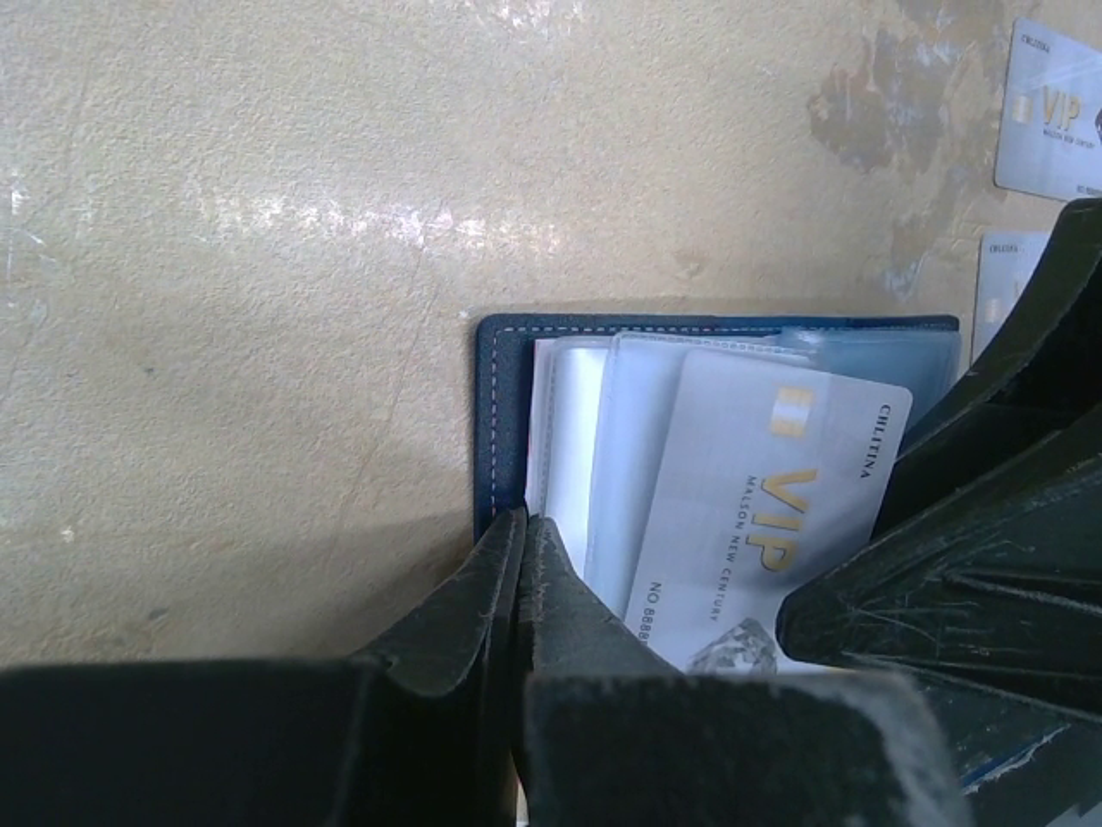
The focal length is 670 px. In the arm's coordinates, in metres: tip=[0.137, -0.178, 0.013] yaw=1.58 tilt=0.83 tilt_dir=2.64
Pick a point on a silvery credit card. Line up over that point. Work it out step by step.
Silvery credit card: at (1051, 138)
Going straight down, the gripper lands at: (514, 523)
Gap right in the image ~ 0.215 m
Gap up in the image ~ 0.112 m
Image right, in the arm's axes = (cos(yaw), sin(yaw)) = (cos(1.58), sin(1.58)) = (-0.009, 1.000)
Image up, in the arm's axes = (-sin(yaw), cos(yaw)) = (-1.000, -0.009)
Move = gap right * image right + gap up * image up = 0.215 * (-0.009, 1.000) + 0.112 * (-1.000, -0.009) = (-0.114, 0.214) m
Goal = tip + move = (0.137, -0.178) + (-0.114, 0.214) = (0.023, 0.036) m
Length of the move = sqrt((-0.114)**2 + 0.214**2) = 0.242 m
Lined up before the move (within 0.02 m)? 0.242 >= 0.02, so no
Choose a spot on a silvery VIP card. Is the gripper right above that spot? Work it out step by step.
Silvery VIP card: at (1008, 254)
Going straight down, the gripper lands at: (514, 523)
Gap right in the image ~ 0.197 m
Gap up in the image ~ 0.070 m
Image right, in the arm's axes = (cos(yaw), sin(yaw)) = (cos(1.58), sin(1.58)) = (-0.009, 1.000)
Image up, in the arm's axes = (-sin(yaw), cos(yaw)) = (-1.000, -0.009)
Move = gap right * image right + gap up * image up = 0.197 * (-0.009, 1.000) + 0.070 * (-1.000, -0.009) = (-0.072, 0.196) m
Goal = tip + move = (0.137, -0.178) + (-0.072, 0.196) = (0.065, 0.018) m
Length of the move = sqrt((-0.072)**2 + 0.196**2) = 0.209 m
Lined up (within 0.02 m)? 0.209 >= 0.02, so no
